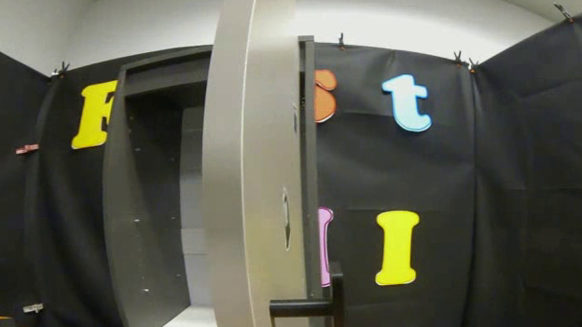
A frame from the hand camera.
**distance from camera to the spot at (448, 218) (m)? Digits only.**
1.013

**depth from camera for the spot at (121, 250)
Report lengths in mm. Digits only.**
452

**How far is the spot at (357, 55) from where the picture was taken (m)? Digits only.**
1.132

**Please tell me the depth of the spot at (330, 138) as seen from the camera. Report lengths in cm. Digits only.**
104.2

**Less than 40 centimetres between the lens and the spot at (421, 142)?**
no

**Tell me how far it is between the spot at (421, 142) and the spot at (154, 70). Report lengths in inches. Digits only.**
37.0

